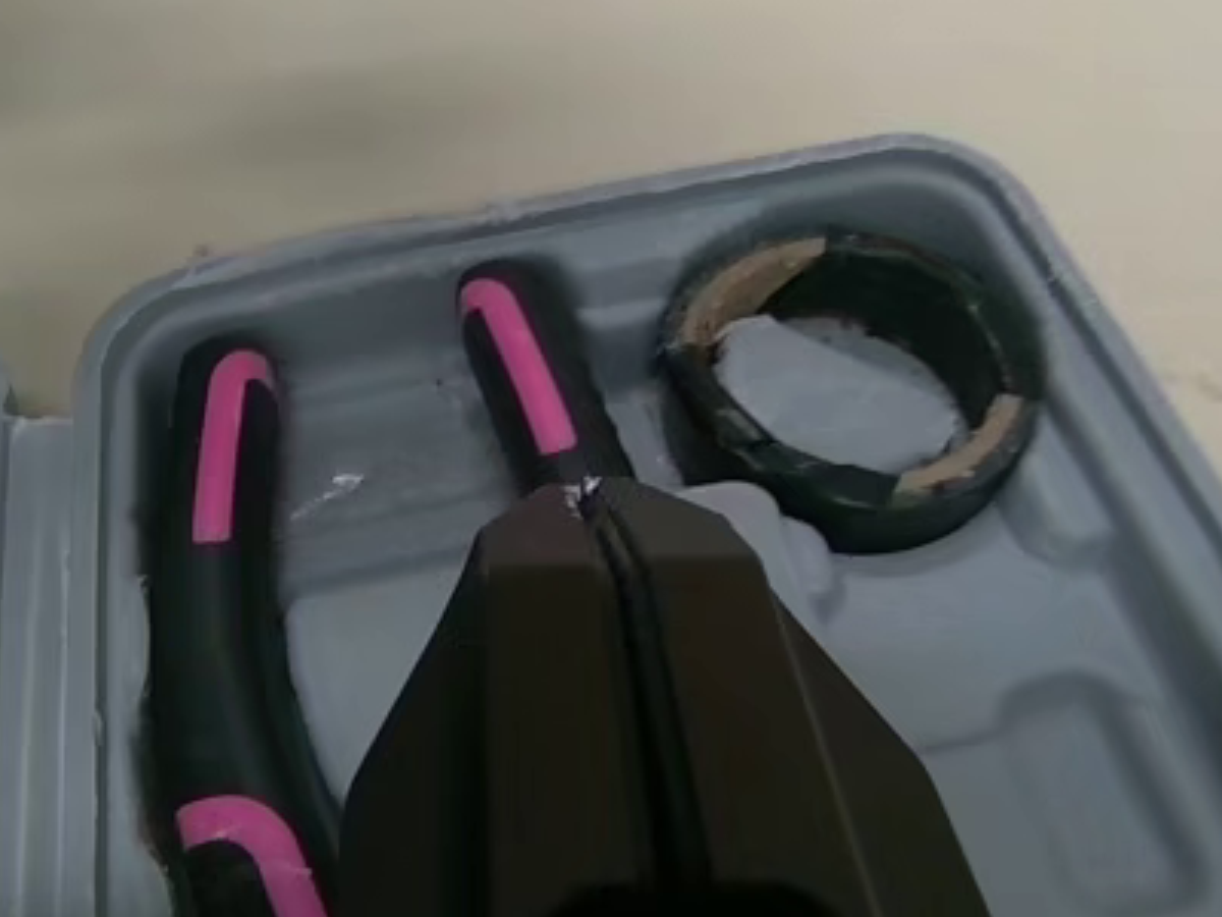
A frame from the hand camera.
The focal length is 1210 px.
the black tape roll at 878,282 width across (millimetres) = 45
